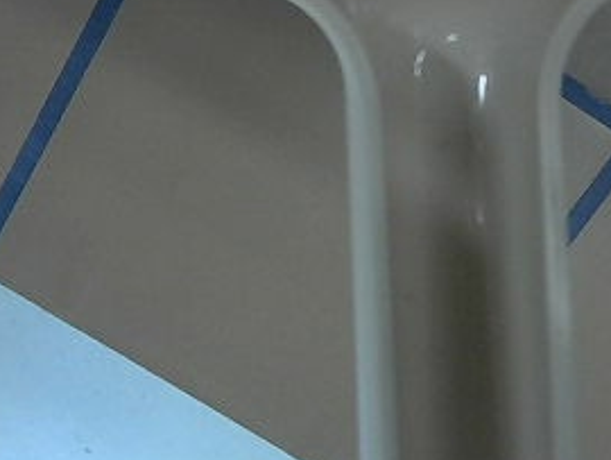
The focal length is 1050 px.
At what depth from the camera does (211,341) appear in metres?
0.531

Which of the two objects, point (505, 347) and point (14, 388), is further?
point (14, 388)

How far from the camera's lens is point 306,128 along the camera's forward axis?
48.9 centimetres

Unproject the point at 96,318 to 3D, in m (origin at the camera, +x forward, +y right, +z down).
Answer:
(0.536, -0.104, 0.044)

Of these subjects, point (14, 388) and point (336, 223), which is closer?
point (336, 223)

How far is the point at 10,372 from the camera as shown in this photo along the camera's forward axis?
1.408 meters

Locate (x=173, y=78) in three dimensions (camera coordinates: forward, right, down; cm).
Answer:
(49.0, -6.1, -7.0)

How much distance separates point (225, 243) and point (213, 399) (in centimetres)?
8.4

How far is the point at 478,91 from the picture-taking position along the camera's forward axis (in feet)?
0.464

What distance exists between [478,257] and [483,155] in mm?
14

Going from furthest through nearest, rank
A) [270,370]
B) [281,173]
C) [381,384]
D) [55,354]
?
[55,354]
[270,370]
[281,173]
[381,384]

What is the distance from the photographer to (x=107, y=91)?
498 millimetres

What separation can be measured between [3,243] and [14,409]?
3.128ft

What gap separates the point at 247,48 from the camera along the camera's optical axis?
48.0cm

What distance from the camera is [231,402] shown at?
1.773ft

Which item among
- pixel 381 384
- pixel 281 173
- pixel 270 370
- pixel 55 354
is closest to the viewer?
pixel 381 384

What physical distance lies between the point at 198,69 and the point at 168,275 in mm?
104

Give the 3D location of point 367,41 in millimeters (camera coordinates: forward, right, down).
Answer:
(140, 8, -25)

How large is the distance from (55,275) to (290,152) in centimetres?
13.6

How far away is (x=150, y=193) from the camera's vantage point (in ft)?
1.677

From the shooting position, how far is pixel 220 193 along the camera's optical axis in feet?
1.660

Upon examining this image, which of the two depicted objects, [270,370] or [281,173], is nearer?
[281,173]
